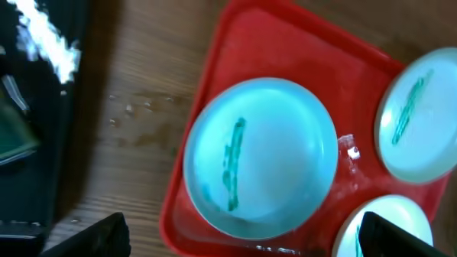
Query: Is the tray @ 359,176 located at the right of the gripper, in this picture?
Result: Yes
Query: After going 400 mm forward, am I still short of the tray @ 359,176?
Result: No
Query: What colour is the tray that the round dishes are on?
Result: The tray under the round dishes is red.
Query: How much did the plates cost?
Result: The photo can't show what the plates cost.
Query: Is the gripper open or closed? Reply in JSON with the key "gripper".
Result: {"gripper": "open"}
